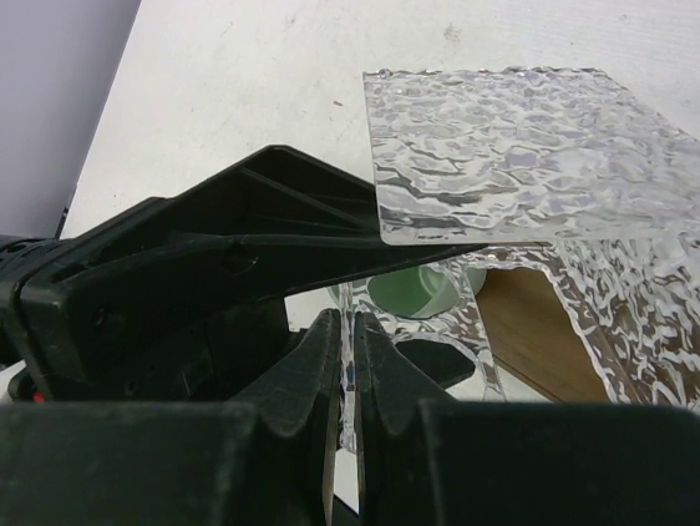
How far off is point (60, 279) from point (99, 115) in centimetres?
78.9

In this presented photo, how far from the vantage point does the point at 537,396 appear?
15.05 inches

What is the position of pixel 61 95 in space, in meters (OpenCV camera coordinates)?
(-0.425, -0.247, 0.720)

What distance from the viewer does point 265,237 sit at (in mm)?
125

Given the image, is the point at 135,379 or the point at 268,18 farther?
the point at 268,18

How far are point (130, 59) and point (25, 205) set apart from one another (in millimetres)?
279

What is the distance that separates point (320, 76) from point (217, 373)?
1.387 ft

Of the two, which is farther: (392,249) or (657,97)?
(657,97)

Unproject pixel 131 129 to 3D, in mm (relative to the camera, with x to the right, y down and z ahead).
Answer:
(-302, -185, 677)

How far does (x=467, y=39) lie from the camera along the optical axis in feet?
1.44

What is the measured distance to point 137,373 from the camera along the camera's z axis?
13.1 centimetres

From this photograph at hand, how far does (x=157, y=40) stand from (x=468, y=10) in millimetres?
438

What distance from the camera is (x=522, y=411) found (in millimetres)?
33

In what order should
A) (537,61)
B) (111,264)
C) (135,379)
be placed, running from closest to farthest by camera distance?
(111,264) → (135,379) → (537,61)

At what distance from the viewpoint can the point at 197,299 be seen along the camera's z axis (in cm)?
11.9

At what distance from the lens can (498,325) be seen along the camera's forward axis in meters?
0.38

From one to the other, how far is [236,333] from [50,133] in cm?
72.4

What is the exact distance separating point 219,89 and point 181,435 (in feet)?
2.04

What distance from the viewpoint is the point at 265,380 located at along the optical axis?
0.294 ft

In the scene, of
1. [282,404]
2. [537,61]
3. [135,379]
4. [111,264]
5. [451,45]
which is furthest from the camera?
[451,45]

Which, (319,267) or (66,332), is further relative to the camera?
(319,267)

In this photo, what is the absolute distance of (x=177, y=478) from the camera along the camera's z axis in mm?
30

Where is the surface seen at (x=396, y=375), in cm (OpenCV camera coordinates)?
(0.9, 2.1, 9.2)
